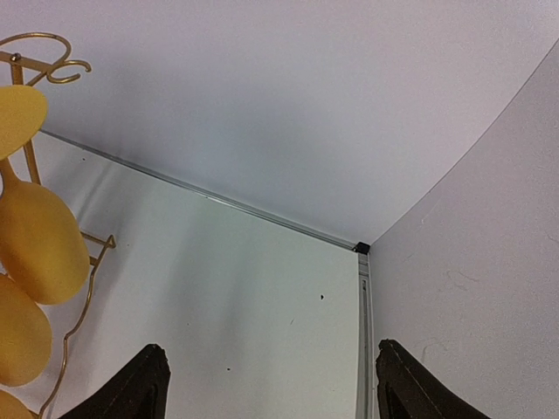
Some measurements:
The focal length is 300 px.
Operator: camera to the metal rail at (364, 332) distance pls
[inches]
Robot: Approximately 20.9 inches.
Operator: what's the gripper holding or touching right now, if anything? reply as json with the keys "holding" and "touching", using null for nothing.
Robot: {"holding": null, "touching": null}
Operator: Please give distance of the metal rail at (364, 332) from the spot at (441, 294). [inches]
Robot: Approximately 7.0 inches.
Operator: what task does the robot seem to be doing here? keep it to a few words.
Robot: unclear, maybe handling hanging yellow utensils
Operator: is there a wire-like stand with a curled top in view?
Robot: yes, on the left
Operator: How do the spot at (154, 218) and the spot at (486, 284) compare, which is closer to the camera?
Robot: The spot at (486, 284).
